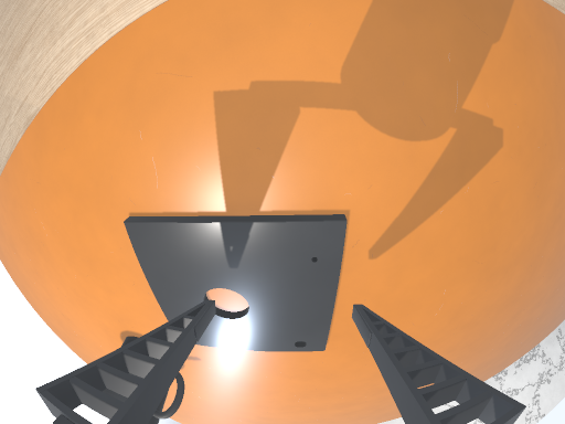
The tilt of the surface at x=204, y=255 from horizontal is 0°.
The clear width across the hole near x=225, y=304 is 4cm.
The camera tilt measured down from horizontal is 64°.
